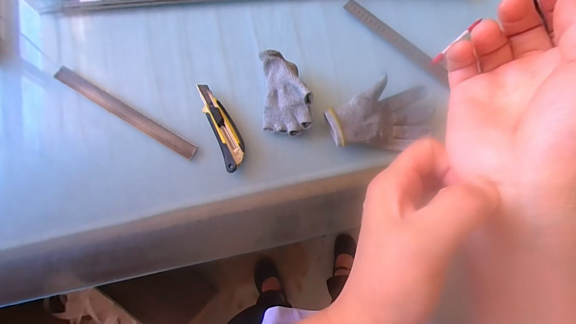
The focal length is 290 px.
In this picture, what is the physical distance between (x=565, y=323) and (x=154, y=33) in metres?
0.698

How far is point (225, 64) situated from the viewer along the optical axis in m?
0.571

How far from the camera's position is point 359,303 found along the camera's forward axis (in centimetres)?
16.5

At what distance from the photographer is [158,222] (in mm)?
501

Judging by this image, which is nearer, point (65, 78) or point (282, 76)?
point (282, 76)

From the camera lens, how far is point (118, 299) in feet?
2.608

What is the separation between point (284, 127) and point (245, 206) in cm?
15.1

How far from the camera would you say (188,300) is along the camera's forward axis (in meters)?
1.067

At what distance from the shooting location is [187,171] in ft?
1.704

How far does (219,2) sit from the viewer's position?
59.5 cm

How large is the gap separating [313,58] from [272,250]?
0.944m

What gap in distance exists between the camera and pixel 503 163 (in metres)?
0.145

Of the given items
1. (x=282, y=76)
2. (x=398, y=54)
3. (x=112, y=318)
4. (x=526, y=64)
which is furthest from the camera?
(x=112, y=318)

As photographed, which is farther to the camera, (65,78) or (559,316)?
(65,78)

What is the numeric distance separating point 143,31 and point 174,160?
0.290 m

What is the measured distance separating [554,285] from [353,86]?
457 millimetres

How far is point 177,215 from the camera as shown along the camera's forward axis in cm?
50.9

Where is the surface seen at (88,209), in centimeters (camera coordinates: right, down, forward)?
(-35.0, 8.3, 51.8)

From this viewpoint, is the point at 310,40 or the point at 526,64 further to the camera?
the point at 310,40

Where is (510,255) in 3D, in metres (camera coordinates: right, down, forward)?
(0.115, 0.048, 0.152)

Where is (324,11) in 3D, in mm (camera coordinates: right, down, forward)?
(74, -303, 593)

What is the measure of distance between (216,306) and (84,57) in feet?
3.178

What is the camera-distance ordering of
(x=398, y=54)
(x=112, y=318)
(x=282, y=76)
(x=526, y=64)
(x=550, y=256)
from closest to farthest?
(x=550, y=256)
(x=526, y=64)
(x=282, y=76)
(x=398, y=54)
(x=112, y=318)
